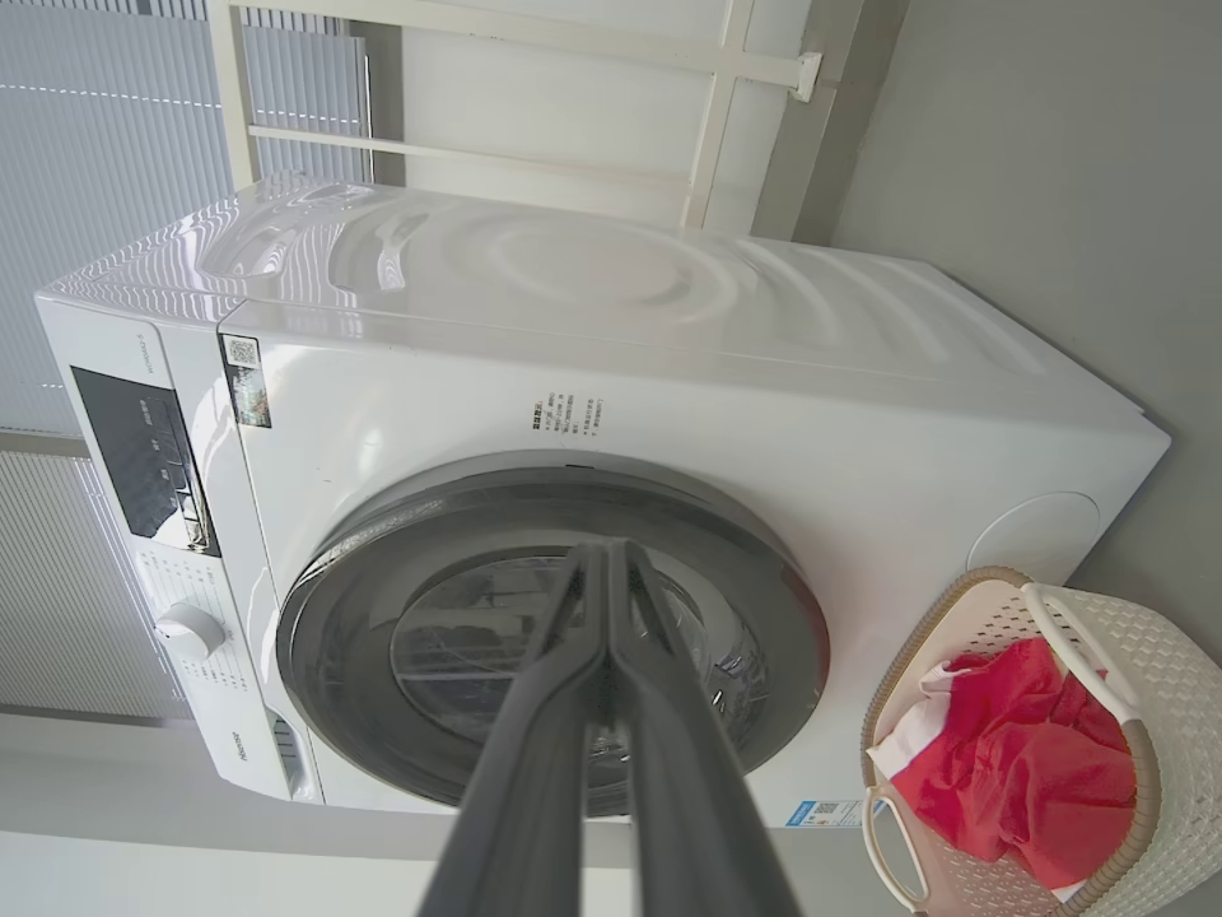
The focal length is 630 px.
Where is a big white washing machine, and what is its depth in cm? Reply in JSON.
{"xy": [410, 383], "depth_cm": 42.4}
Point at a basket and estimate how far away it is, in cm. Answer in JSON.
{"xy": [1207, 753], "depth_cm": 32.2}
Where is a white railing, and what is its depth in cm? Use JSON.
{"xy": [721, 59], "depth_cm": 108.9}
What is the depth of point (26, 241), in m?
1.270
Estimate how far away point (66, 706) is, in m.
2.065
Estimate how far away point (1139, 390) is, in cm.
50.4
